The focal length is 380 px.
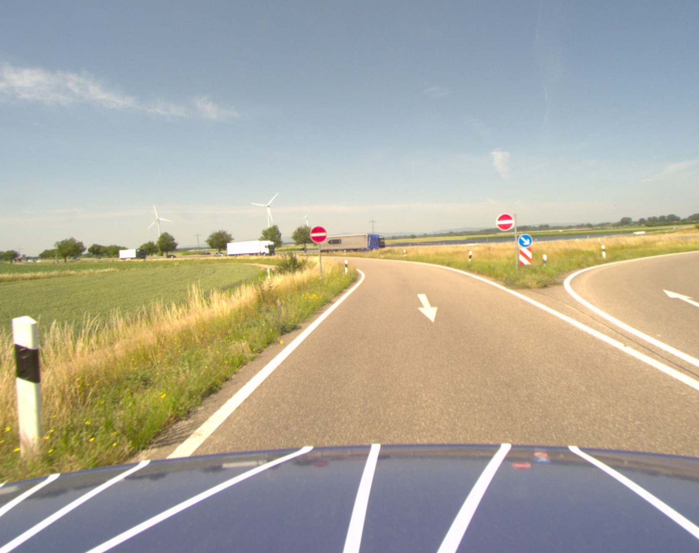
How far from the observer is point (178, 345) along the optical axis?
707 cm

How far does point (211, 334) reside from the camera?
844 cm

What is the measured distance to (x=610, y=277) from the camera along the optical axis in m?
16.6

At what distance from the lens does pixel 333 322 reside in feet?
30.4

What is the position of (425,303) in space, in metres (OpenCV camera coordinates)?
(2.34, 0.79, 11.55)

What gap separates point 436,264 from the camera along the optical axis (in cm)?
3130

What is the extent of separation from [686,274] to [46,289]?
150 ft

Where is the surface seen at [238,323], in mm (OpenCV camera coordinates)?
(-2493, 1041, 9117)

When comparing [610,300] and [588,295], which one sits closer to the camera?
[610,300]

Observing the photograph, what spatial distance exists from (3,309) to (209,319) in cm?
2393

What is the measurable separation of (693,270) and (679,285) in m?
8.27

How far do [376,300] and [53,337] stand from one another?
13.1 m

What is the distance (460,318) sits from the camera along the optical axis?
29.2 ft

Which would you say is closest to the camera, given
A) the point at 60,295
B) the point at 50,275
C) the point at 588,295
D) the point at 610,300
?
the point at 610,300

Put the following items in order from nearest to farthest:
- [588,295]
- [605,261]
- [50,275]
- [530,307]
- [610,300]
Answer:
[530,307] < [610,300] < [588,295] < [605,261] < [50,275]

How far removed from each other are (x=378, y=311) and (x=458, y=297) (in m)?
3.20

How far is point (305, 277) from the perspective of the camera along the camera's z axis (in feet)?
57.8

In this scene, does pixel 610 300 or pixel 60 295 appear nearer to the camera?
pixel 610 300

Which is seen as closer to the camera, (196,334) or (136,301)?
(196,334)

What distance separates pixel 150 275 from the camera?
1887 inches

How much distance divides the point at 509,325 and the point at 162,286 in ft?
105

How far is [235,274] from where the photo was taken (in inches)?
1628

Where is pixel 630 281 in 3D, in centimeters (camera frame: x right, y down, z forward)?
(1154, 21, 1493)
